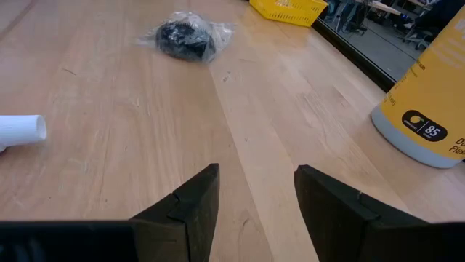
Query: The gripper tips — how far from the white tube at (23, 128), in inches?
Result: Approx. 5 in
